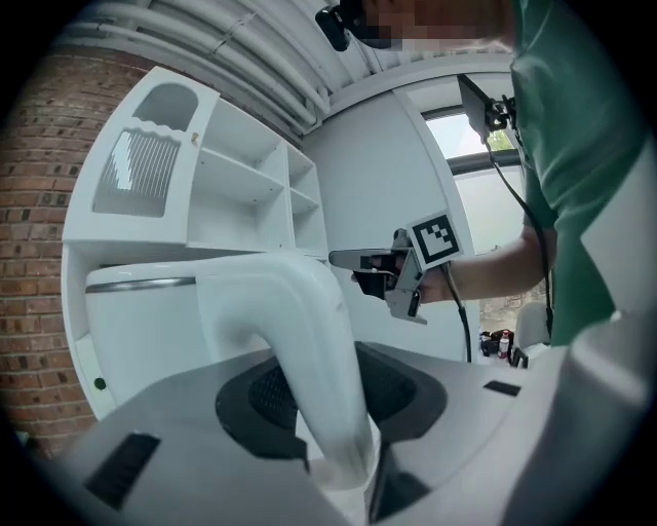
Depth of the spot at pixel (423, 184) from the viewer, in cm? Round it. 90 cm.
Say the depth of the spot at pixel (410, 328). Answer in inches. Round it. 36 in.
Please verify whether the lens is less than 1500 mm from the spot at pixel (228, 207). Yes.
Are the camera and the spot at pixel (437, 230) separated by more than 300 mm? No.
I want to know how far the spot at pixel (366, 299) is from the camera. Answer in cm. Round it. 107 cm.
